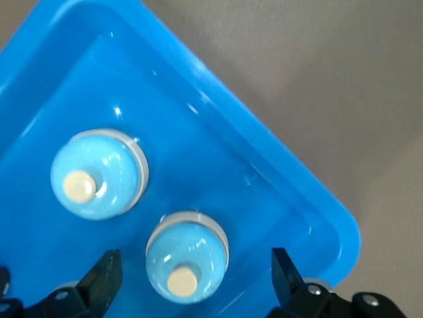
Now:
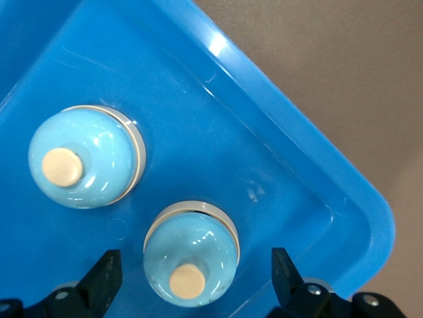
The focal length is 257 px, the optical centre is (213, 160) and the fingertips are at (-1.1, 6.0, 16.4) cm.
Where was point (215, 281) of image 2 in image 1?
[206, 282]
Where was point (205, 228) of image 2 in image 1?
[199, 237]
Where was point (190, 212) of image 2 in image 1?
[186, 223]
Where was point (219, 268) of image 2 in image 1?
[209, 271]
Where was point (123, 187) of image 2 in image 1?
[129, 200]
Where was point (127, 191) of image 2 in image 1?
[133, 203]
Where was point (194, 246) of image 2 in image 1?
[188, 252]
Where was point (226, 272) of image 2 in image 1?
[216, 274]
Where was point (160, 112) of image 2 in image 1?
[160, 133]
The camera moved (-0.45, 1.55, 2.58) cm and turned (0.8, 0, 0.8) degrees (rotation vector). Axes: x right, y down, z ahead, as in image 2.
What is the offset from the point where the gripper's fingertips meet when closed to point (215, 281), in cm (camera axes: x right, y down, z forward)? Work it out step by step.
Same point in image 1: (206, 282)
Lens distortion: small
Corrected for the turn = (206, 282) rotated by (-0.8, 0, -0.8) degrees = (208, 287)
Parallax in x = 208 - 215 = -7 px, too small to triangulate
Depth by eye ≈ 14.5 cm
Right of the camera = (x - centre x) * depth / focal length = (215 - 213) * 14.5 / 257 = 0.1 cm
Down from the camera = (y - centre y) * depth / focal length = (281 - 160) * 14.5 / 257 = 6.8 cm
From the fingertips = (right, down, depth) - fingertips = (0.1, 6.8, 14.5) - (-1.1, 6.0, 16.4) = (1.2, 0.8, -1.9) cm
Between the fingers? yes
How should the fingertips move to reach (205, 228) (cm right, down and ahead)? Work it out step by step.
Same point in image 1: (199, 237)
Lens distortion: small
Corrected for the turn = (199, 237) rotated by (-0.8, 0, -0.8) degrees = (200, 241)
Parallax in y = 241 - 228 = 13 px
Pixels from centre = 241 - 160 = 81 px
Depth = (focal length * move down - pixels from centre * move ahead) / parallax = (257 * 1.55 - 81 * 2.58) / 13 = (398.35 - 208.98) / 13 = 189.37 / 13 = 14.6 cm
Right of the camera = (x - centre x) * depth / focal length = (205 - 213) * 14.6 / 257 = -0.5 cm
Down from the camera = (y - centre y) * depth / focal length = (228 - 160) * 14.6 / 257 = 3.9 cm
From the fingertips = (right, down, depth) - fingertips = (-0.5, 3.9, 14.6) - (-1.1, 6.0, 16.4) = (0.6, -2.1, -1.8) cm
Between the fingers? no
